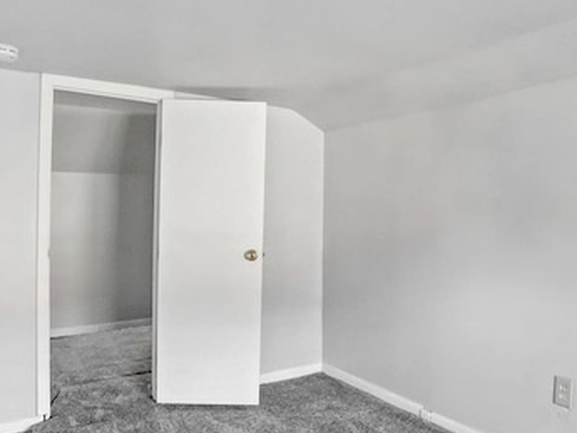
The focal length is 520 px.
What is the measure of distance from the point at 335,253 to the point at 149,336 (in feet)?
7.05

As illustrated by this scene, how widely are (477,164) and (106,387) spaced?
2.77m

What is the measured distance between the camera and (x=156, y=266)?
3.31 meters

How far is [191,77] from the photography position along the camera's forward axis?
306 cm

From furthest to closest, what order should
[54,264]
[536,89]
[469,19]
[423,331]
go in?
[54,264]
[423,331]
[536,89]
[469,19]

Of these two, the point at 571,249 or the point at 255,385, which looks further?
the point at 255,385

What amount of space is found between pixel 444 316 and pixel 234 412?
1.38 m

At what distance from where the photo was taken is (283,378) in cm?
380

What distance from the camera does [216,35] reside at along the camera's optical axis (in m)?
2.31

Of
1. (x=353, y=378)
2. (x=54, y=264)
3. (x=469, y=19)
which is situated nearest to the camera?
(x=469, y=19)

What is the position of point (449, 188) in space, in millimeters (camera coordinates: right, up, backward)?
(913, 160, -2940)

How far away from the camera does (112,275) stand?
538 centimetres

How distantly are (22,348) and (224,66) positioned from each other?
6.34 ft

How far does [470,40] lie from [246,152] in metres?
1.55

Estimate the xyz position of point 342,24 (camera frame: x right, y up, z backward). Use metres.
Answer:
(0.22, 0.78, -2.12)

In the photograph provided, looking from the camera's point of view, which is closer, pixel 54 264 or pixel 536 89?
pixel 536 89

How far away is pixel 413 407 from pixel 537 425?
81cm

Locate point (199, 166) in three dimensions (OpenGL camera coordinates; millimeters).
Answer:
(-554, 315, -3318)

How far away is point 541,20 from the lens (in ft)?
6.60

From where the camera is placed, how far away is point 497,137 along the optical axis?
8.80 feet

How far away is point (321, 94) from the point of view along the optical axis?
330 centimetres

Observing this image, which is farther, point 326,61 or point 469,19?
point 326,61

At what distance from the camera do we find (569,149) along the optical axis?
236 centimetres
